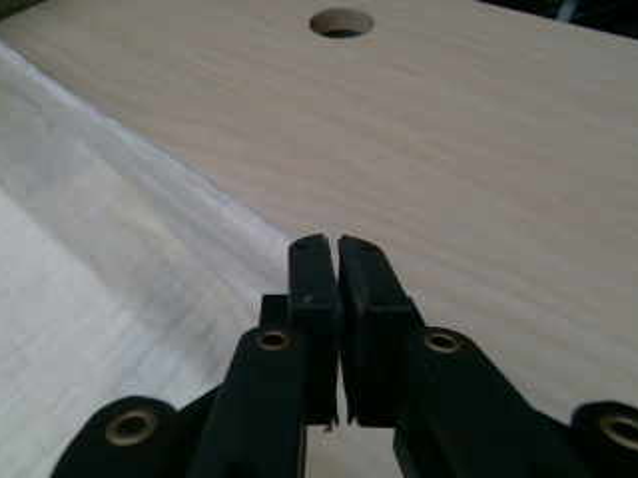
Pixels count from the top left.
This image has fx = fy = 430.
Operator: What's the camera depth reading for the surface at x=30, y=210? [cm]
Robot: 22 centimetres
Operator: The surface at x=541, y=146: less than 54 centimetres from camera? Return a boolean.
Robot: true
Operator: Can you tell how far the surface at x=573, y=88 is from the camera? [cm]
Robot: 27 centimetres
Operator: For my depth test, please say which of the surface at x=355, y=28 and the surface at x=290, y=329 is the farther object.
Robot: the surface at x=355, y=28
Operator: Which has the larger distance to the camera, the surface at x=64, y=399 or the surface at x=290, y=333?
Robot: the surface at x=64, y=399
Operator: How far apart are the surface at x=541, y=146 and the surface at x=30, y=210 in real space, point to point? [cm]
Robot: 28 centimetres
